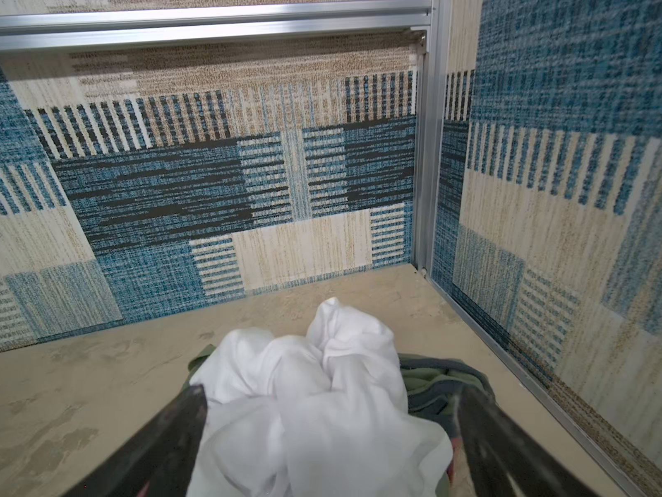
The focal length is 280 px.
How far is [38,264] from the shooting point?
43.2cm

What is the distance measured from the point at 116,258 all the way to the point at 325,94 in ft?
1.37

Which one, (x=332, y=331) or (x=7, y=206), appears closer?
(x=332, y=331)

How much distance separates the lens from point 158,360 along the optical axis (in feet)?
1.29

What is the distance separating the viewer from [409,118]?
0.48 meters

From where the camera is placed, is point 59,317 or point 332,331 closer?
point 332,331

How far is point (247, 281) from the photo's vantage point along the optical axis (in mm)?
526

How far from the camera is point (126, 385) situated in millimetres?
360

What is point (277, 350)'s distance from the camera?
0.655 feet

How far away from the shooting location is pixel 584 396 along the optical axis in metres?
0.31

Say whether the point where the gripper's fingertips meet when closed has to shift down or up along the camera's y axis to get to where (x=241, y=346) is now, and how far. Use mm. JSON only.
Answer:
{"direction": "down", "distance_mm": 22}

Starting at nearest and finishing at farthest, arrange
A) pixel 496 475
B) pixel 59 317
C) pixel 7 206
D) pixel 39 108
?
1. pixel 496 475
2. pixel 39 108
3. pixel 7 206
4. pixel 59 317

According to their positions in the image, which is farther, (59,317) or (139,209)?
(59,317)

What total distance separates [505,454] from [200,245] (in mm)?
493

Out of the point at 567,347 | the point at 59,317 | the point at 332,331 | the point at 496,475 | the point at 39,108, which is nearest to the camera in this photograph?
the point at 496,475

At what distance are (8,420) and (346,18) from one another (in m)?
0.63

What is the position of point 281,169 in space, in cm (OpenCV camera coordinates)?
(-8.3, -12.4, 46.4)

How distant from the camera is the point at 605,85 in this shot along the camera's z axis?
234 millimetres

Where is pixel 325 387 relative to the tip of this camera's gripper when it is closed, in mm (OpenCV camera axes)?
(-3, 31, 78)

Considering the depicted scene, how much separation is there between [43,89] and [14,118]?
54 millimetres

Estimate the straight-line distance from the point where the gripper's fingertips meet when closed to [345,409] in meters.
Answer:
0.07

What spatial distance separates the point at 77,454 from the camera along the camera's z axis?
0.29m

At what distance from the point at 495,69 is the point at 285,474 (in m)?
0.43

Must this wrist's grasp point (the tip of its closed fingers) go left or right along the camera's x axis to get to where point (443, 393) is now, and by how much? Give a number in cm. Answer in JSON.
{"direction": "right", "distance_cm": 11.2}

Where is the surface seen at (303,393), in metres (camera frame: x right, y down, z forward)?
(-0.016, 0.079, 0.164)

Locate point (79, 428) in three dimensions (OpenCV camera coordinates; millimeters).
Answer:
(-283, 189, 316)

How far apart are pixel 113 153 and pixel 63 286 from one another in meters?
0.23
